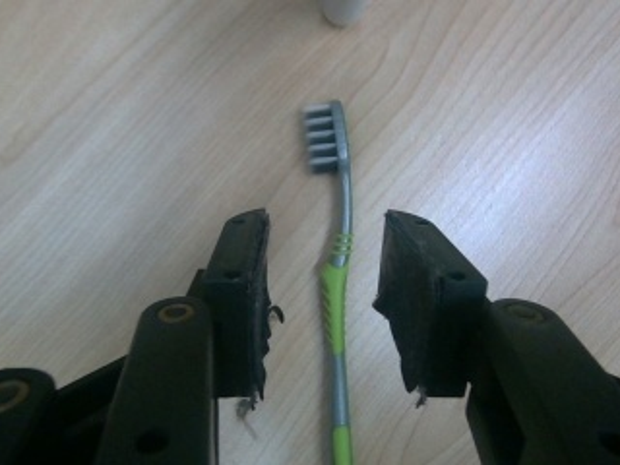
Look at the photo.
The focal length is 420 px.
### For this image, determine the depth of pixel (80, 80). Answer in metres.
about 0.177 metres

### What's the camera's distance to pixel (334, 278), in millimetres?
about 179 millimetres

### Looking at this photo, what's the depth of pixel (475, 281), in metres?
about 0.075 metres

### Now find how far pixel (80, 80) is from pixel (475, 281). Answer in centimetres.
about 18.0 centimetres

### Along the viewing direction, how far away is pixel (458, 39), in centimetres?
about 18.8 centimetres

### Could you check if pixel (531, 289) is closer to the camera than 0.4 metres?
yes

